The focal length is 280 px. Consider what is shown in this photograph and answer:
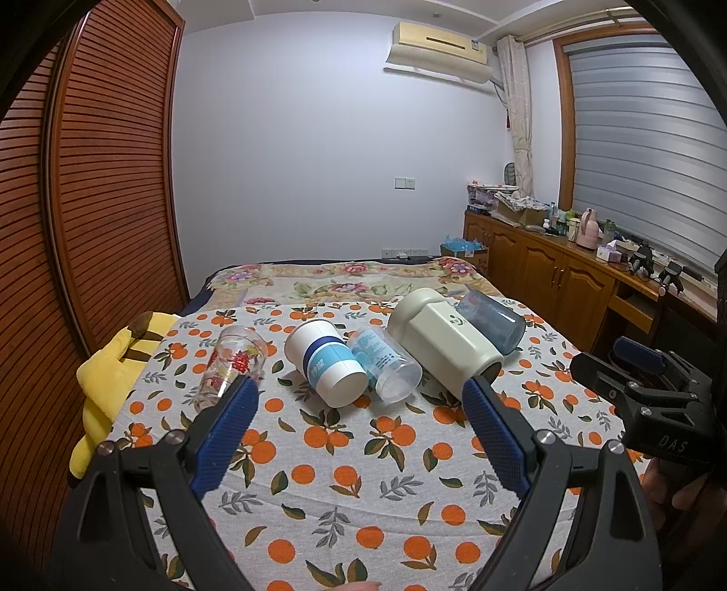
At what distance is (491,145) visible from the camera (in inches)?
80.60

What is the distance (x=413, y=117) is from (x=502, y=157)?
936 millimetres

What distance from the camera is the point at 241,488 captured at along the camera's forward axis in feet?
0.60

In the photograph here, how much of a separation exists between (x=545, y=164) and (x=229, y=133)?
247.4cm

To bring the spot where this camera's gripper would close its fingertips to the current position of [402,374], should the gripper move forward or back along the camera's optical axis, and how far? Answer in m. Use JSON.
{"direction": "forward", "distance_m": 0.149}

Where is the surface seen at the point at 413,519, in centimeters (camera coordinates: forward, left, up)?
(16.9, -4.1, -17.2)

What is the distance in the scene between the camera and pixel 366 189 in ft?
6.88

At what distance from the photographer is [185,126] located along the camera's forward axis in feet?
5.09

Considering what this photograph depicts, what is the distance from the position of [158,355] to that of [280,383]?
8.07 inches

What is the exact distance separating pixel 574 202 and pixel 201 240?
9.699ft

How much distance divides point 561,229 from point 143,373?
221.2 centimetres

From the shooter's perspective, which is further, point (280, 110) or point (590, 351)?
point (280, 110)

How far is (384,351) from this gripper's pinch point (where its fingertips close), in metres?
0.16

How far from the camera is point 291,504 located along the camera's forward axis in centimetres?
17.8

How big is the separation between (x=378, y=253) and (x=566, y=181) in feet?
5.49

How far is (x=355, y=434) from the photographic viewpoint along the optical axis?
252mm

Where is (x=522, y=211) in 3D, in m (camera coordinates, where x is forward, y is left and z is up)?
(1.602, -1.091, 0.618)

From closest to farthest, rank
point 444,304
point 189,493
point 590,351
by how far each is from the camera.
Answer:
point 189,493, point 444,304, point 590,351

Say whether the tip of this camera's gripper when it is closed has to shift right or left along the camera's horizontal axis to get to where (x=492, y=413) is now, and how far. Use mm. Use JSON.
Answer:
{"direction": "right", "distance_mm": 46}

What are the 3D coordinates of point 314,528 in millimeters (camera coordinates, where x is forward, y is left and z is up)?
(160, 36, -174)

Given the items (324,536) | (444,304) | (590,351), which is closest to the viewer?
(324,536)

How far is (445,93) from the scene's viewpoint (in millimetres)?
1795

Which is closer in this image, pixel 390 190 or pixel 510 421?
pixel 510 421

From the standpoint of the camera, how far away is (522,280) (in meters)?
1.64

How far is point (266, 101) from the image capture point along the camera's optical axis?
162.1 centimetres

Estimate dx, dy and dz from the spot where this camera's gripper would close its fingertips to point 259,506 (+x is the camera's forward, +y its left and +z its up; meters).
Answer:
(0.041, 0.083, -0.131)

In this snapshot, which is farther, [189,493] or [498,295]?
[498,295]
